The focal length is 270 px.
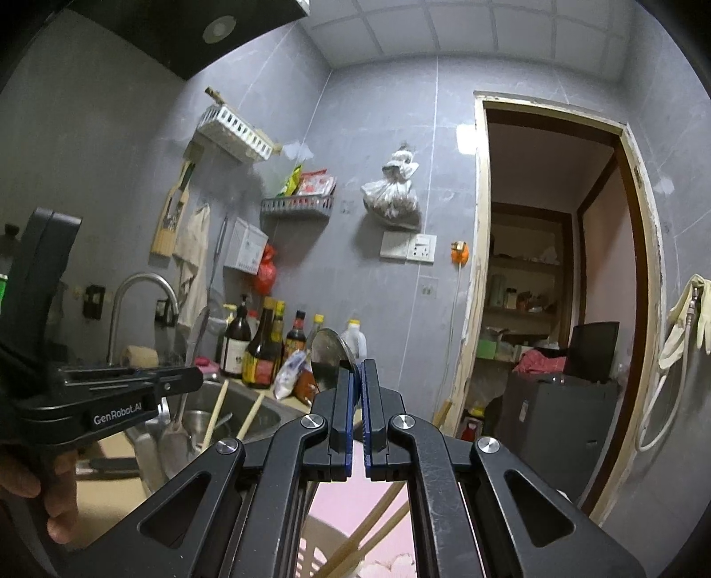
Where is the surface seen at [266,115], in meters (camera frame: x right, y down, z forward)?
(-0.331, -0.696, 0.843)

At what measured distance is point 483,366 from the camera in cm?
179.2

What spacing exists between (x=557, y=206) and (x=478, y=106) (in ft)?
4.563

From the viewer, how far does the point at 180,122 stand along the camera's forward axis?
0.549 m

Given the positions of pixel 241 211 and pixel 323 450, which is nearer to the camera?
pixel 323 450

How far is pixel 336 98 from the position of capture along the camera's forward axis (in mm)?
1061

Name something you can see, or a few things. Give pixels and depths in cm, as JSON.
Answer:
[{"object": "white wall basket", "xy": [236, 132], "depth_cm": 62.8}, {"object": "metal ladle-like spoon", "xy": [328, 359], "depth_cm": 11.9}]

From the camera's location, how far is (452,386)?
2.356 feet

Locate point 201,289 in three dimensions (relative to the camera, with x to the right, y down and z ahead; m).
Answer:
(-0.430, -0.021, 0.694)

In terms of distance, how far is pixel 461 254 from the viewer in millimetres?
738

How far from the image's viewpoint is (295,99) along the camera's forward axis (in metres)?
0.960

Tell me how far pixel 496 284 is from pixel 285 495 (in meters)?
2.121

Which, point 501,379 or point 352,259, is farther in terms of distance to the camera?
point 501,379

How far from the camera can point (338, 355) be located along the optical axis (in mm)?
113

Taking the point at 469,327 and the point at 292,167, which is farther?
the point at 292,167

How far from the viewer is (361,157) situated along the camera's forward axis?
94.3cm

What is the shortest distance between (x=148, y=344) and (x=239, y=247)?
1.357 ft

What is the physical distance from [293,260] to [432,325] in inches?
21.17
